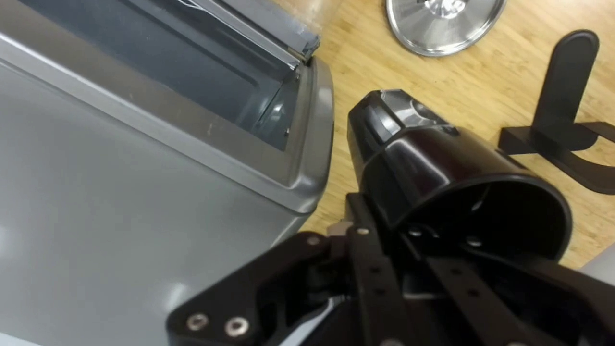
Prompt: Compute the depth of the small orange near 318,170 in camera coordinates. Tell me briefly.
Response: I'd need a view that shows the small orange, and this one doesn't.

